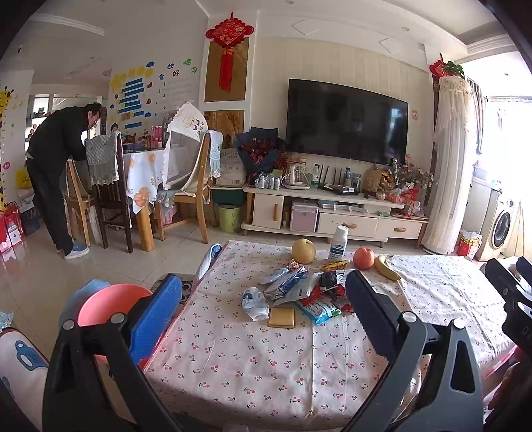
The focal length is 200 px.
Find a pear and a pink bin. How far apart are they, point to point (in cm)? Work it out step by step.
Pear: pixel (304, 250), depth: about 63.1 cm
Pink bin: pixel (106, 304), depth: about 36.5 cm
Offset in the image plane: about 53.3 cm
Depth offset = 63.1 - 36.5 = 26.6 cm
Distance = sqrt(offset in the image plane^2 + depth offset^2) = sqrt(53.3^2 + 26.6^2) = 59.6 cm
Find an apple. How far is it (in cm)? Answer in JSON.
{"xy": [363, 258], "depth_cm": 60.5}
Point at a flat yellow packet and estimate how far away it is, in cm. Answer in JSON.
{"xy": [281, 317], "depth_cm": 41.9}
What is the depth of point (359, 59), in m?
1.385
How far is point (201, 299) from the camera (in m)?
0.463
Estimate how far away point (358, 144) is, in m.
1.650
